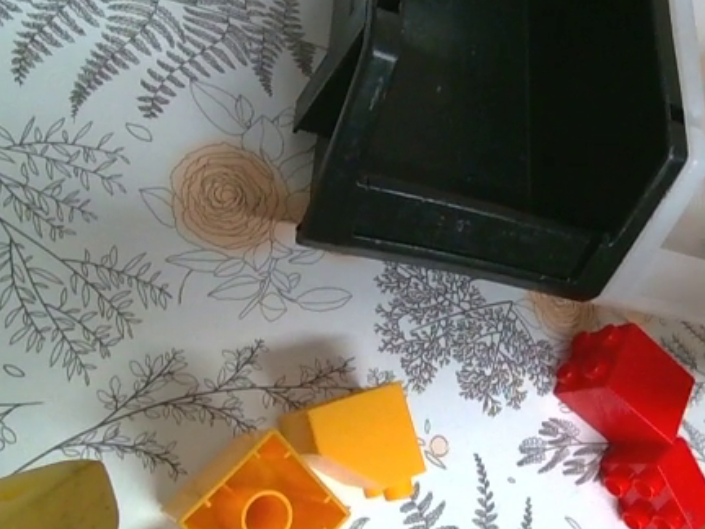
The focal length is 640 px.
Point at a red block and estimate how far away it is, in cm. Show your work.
Location: (619, 381)
Edges: (573, 340), (676, 431)
Apparent span = sqrt((676 - 573)^2 + (431 - 340)^2) = 137 px
Real span ≈ 5.2 cm
Depth = focal length * real span / apparent span = 640 * 5.2 / 137 = 24.3 cm
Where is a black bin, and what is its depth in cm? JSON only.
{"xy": [493, 105], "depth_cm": 28.8}
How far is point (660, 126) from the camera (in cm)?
22.4
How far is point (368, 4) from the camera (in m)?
0.178
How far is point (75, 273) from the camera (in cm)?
19.3
